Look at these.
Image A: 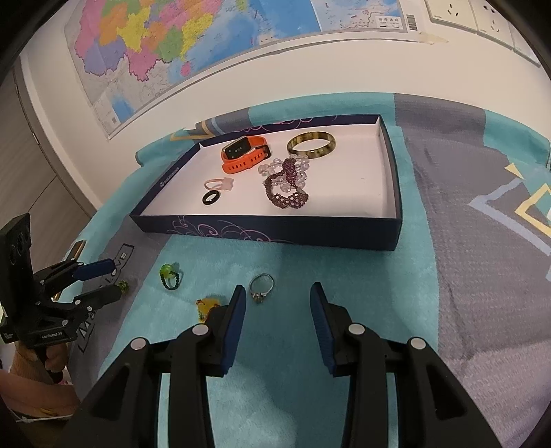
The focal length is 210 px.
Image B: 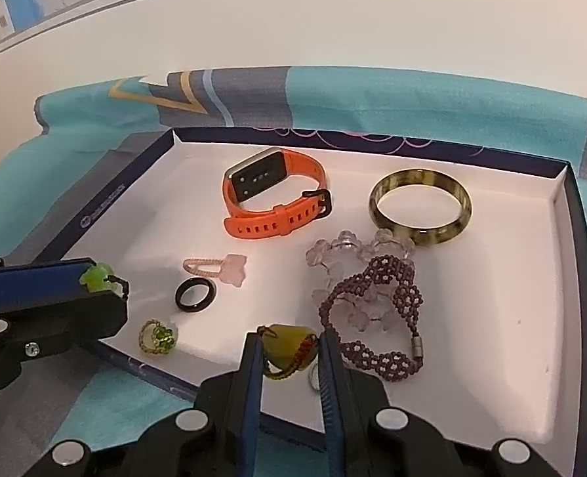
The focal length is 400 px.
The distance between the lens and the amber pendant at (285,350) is 4.7 inches.
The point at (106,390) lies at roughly 7.0 inches from the camera.
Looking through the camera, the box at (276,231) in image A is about 6.1 inches away.
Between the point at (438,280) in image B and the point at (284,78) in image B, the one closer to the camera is the point at (438,280) in image B.
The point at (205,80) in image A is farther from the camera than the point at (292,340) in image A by 8.0 inches.
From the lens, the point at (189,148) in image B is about 12.5 inches away.
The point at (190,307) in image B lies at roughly 8.0 inches from the camera.
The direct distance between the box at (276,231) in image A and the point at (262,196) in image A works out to 2.7 inches.
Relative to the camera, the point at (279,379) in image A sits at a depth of 4.0 inches.
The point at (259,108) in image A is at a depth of 13.0 inches.
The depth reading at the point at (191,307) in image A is 5.9 inches.
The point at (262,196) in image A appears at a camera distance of 8.3 inches.
